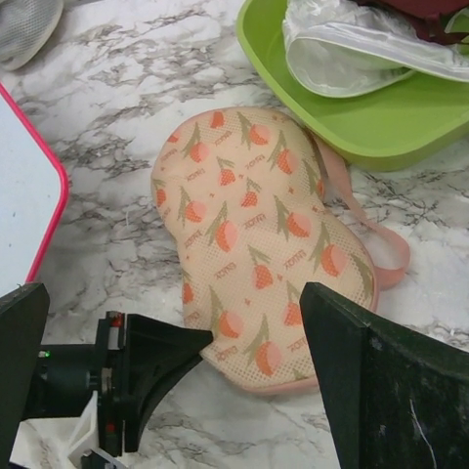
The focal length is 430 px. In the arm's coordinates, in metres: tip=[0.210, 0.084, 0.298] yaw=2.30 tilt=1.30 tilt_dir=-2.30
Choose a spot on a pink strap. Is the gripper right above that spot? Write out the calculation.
Pink strap: pixel (390, 276)
Spot straight below the gripper: (293, 362)
Gap right in the picture ≈ 0.090 m
Gap up in the picture ≈ 0.077 m
Picture right, in the arm's axes = (cos(yaw), sin(yaw)) = (cos(2.30), sin(2.30)) = (-0.666, 0.746)
Picture up, in the arm's axes = (-sin(yaw), cos(yaw)) = (-0.746, -0.666)
Move = gap right × picture right + gap up × picture up = 0.090 × (-0.666, 0.746) + 0.077 × (-0.746, -0.666) = (-0.117, 0.016) m
Goal = tip + move = (0.210, 0.084) + (-0.117, 0.016) = (0.093, 0.100) m
Length of the move = √((-0.117)² + 0.016²) = 0.118 m
Lined up (within 0.02 m)? 0.118 ≥ 0.02, so no
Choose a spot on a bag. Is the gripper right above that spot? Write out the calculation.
Bag: pixel (237, 190)
Spot straight below the gripper: (293, 362)
Gap right in the picture ≈ -0.037 m
Gap up in the picture ≈ 0.171 m
Picture right, in the arm's axes = (cos(yaw), sin(yaw)) = (cos(2.30), sin(2.30)) = (-0.666, 0.746)
Picture up, in the arm's axes = (-sin(yaw), cos(yaw)) = (-0.746, -0.666)
Move = gap right × picture right + gap up × picture up = -0.037 × (-0.666, 0.746) + 0.171 × (-0.746, -0.666) = (-0.103, -0.141) m
Goal = tip + move = (0.210, 0.084) + (-0.103, -0.141) = (0.107, -0.057) m
Length of the move = √((-0.103)² + (-0.141)²) = 0.175 m
Lined up (within 0.02 m)? 0.175 ≥ 0.02, so no
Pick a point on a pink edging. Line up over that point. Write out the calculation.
Pink edging: pixel (7, 98)
Spot straight below the gripper: (293, 362)
Gap right in the picture ≈ -0.240 m
Gap up in the picture ≈ 0.263 m
Picture right, in the arm's axes = (cos(yaw), sin(yaw)) = (cos(2.30), sin(2.30)) = (-0.666, 0.746)
Picture up, in the arm's axes = (-sin(yaw), cos(yaw)) = (-0.746, -0.666)
Move = gap right × picture right + gap up × picture up = -0.240 × (-0.666, 0.746) + 0.263 × (-0.746, -0.666) = (-0.036, -0.354) m
Goal = tip + move = (0.210, 0.084) + (-0.036, -0.354) = (0.174, -0.270) m
Length of the move = √((-0.036)² + (-0.354)²) = 0.356 m
Lined up to begin with (within 0.02 m)? 0.356 ≥ 0.02, so no
